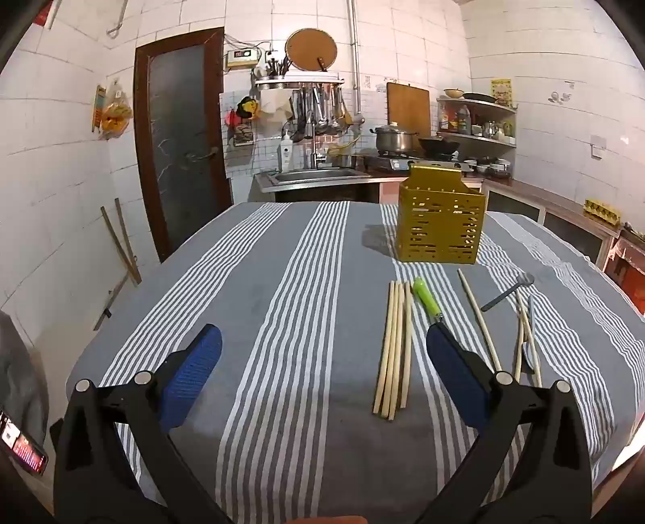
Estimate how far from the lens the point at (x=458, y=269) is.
37.5 cm, roughly.
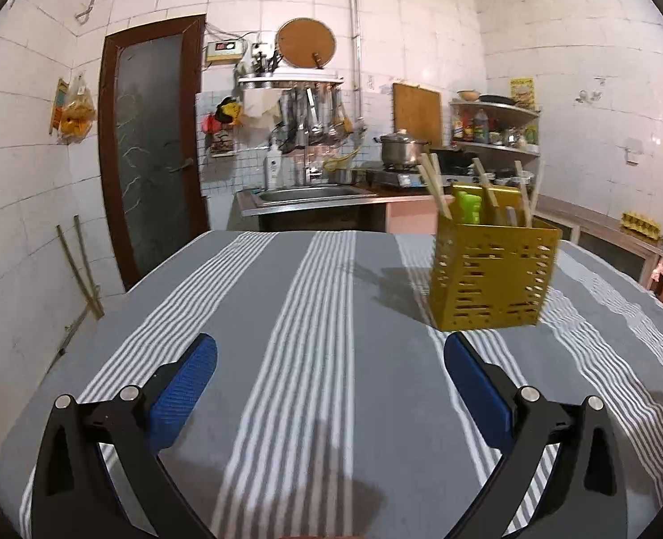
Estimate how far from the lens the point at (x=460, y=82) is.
165.5 cm, roughly.
